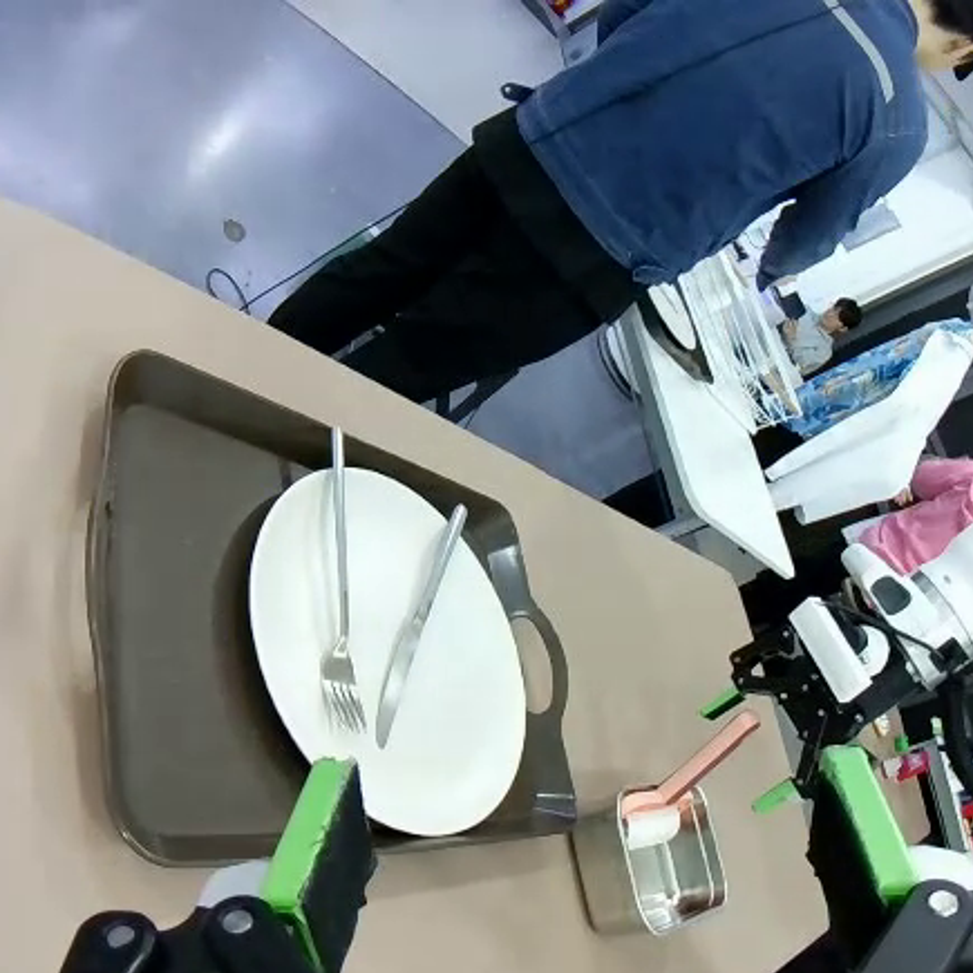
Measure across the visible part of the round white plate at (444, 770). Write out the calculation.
True span ≈ 24.9 cm
Edges: (301, 482), (472, 824)
Span in the image = √((472 − 301)² + (824 − 482)²) = 382 px
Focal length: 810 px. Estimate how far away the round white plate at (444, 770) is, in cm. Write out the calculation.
Depth = focal length × true span ÷ span in the image = 810 × 24.9 ÷ 382 = 52.8 cm
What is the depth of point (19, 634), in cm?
31.7
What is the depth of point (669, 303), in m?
1.644
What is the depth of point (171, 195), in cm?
163.4
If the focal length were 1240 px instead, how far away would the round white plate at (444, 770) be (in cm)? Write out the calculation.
Depth = focal length × true span ÷ span in the image = 1240 × 24.9 ÷ 382 = 80.8 cm
